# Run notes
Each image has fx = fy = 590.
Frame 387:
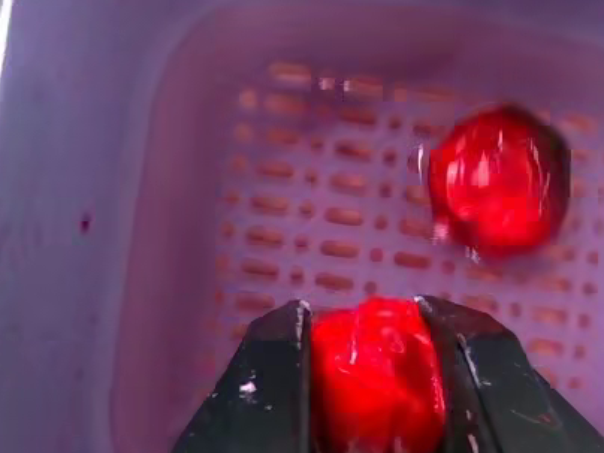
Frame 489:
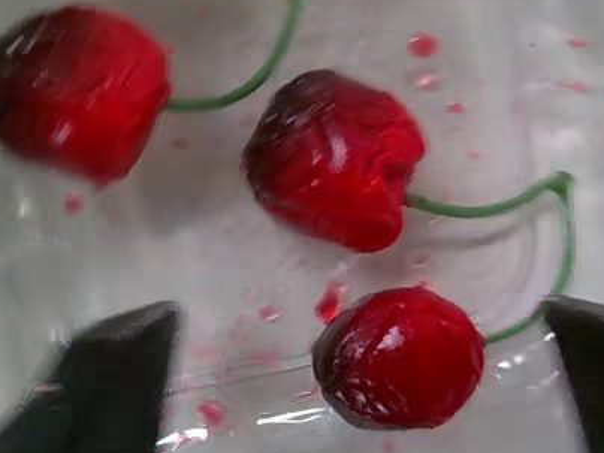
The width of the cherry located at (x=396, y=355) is 2.9 cm.
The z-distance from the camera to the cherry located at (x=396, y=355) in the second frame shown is 9.9 cm.
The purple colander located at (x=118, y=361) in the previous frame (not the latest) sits 13.6 cm from the camera.
